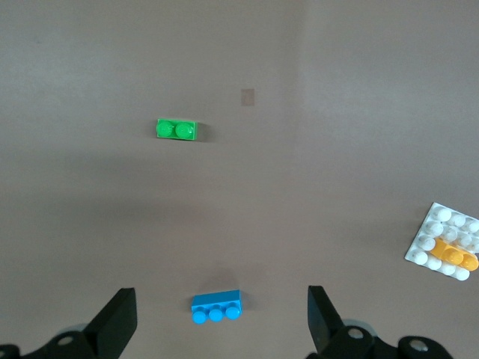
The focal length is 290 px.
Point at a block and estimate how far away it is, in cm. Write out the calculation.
Position in the image: (213, 307)
Edges: (192, 310), (241, 304)
Size in pixels = sqrt((241 - 192)^2 + (310 - 304)^2) = 49 px
Physical size ≈ 9.4 cm
Depth = focal length * physical size / size in pixels = 290 * 9.4 / 49 = 55.6 cm
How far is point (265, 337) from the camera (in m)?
0.607
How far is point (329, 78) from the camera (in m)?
0.515
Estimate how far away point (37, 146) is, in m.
0.524
